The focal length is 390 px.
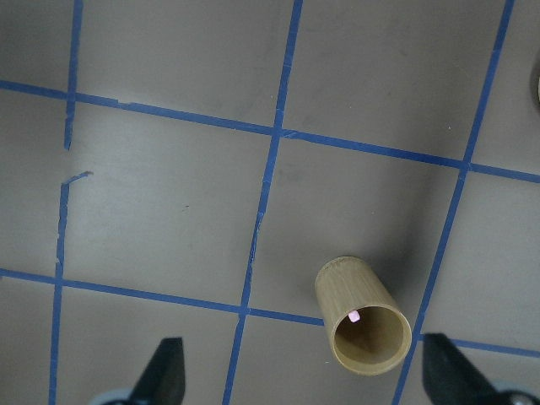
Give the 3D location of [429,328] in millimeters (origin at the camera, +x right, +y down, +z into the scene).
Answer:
(213, 171, 531)

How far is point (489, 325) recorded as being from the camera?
531 mm

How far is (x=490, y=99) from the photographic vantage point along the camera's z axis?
1.524 feet

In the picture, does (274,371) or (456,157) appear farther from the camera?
(274,371)

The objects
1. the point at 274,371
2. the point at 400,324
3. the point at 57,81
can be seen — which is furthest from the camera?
the point at 274,371

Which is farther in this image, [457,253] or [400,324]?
[457,253]

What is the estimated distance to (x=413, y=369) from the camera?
1.791 ft

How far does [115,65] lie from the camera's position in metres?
0.452

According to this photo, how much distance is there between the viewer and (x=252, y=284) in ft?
1.688

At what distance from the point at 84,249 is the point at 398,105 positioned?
0.429 meters

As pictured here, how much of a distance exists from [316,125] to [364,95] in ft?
0.215

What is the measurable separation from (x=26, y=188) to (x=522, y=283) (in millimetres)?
649

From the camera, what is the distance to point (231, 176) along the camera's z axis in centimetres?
48.3

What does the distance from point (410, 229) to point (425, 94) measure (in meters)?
0.166

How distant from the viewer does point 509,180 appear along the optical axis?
0.487 m

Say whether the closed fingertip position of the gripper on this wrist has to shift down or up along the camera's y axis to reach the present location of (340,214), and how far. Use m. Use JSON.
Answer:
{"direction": "up", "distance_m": 0.042}

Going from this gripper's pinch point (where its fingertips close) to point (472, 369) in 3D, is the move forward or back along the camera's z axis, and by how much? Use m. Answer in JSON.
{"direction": "back", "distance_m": 0.042}

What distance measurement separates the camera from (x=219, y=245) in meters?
0.502

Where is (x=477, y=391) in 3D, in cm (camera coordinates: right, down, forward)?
(5.7, 5.3, 10.9)

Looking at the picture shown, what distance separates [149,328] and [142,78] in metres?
0.323

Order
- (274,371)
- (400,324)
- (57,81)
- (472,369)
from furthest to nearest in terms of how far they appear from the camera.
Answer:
1. (274,371)
2. (57,81)
3. (400,324)
4. (472,369)

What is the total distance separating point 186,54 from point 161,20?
45mm

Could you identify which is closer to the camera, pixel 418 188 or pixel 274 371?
pixel 418 188

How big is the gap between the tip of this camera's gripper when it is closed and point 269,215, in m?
0.337

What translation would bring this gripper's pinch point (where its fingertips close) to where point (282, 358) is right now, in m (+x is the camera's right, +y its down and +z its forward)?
(0.003, 0.156, 0.379)

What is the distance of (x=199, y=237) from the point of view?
50.0cm

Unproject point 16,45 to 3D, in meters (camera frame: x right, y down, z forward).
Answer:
(-0.293, -0.180, 0.447)
